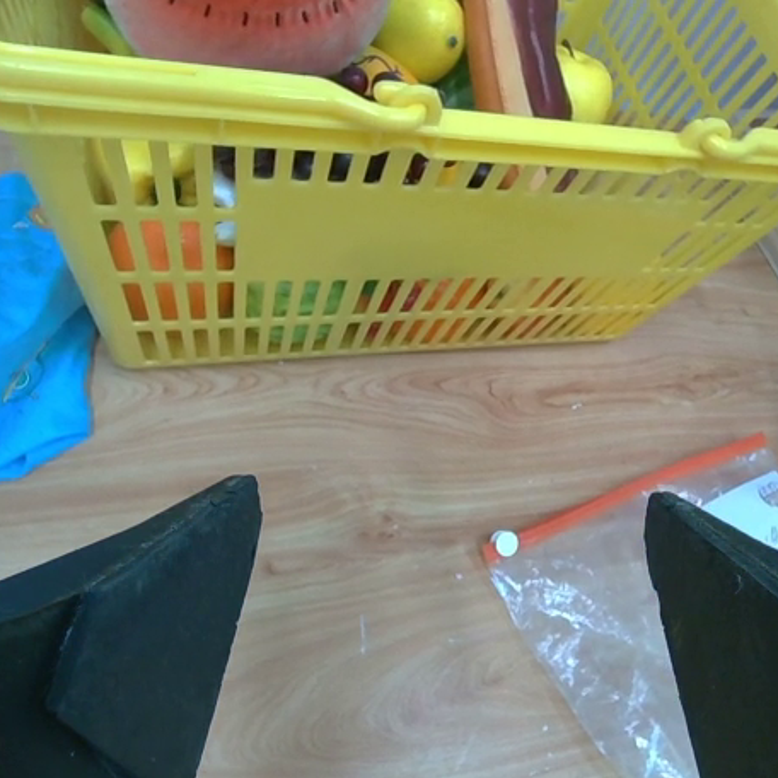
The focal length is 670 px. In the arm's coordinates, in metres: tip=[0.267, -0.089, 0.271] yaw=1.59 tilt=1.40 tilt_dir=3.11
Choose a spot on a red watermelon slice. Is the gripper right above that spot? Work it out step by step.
Red watermelon slice: pixel (268, 34)
Where the gripper would land: (303, 672)
Gap right in the picture: about -0.083 m
Gap up in the picture: about 0.313 m
Picture right, in the arm's axes = (cos(yaw), sin(yaw)) = (cos(1.59), sin(1.59)) = (-0.019, 1.000)
Picture up, in the arm's axes = (-sin(yaw), cos(yaw)) = (-1.000, -0.019)
Move = gap right * picture right + gap up * picture up = -0.083 * (-0.019, 1.000) + 0.313 * (-1.000, -0.019) = (-0.311, -0.089) m
New position = tip + move = (0.267, -0.089) + (-0.311, -0.089) = (-0.044, -0.178) m
Length of the move = sqrt((-0.311)^2 + (-0.089)^2) = 0.323 m
Lined up (within 0.02 m)? 0.323 >= 0.02, so no
